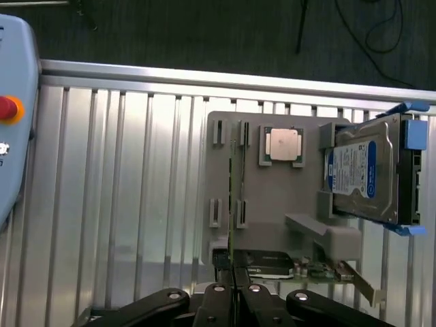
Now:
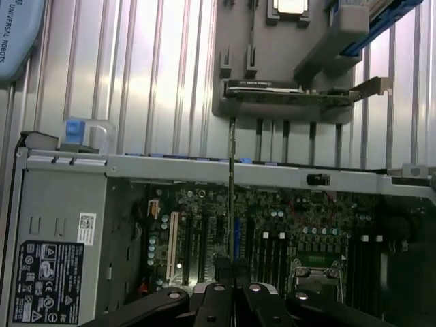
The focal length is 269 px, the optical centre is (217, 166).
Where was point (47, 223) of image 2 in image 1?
out of view
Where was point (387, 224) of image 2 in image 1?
out of view
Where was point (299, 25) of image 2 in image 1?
[292, 168]
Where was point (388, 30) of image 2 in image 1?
hidden
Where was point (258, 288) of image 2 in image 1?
on the gripper
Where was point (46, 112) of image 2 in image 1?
[31, 268]
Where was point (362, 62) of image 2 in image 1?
hidden
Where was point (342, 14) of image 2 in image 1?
[333, 241]
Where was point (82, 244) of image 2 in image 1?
out of view
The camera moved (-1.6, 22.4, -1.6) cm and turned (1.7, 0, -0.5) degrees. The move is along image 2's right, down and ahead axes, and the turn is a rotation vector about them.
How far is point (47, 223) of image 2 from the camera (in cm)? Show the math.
Same point in image 1: out of view, so can't triangulate
Depth ≈ 21.2 cm
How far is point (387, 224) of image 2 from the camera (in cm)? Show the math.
Same point in image 1: out of view, so can't triangulate
Depth ≈ 36.4 cm
